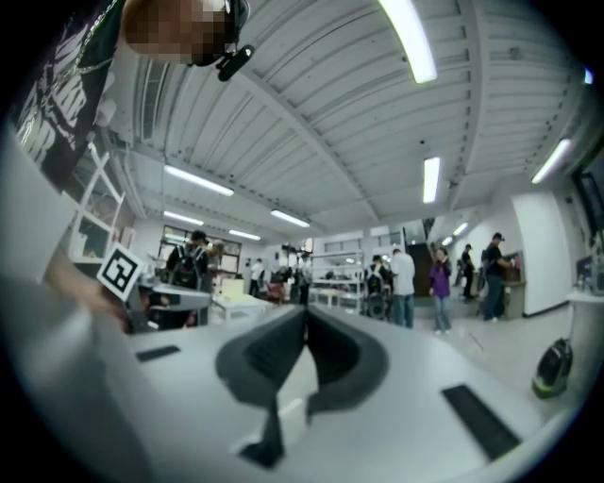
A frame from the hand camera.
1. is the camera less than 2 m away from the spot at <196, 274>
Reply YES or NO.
YES.
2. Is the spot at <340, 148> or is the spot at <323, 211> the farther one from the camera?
The spot at <323, 211>.
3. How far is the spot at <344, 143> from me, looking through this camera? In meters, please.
1.76 m.
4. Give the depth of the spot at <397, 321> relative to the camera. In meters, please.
2.16 m.
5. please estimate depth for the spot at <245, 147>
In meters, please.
1.86 m.
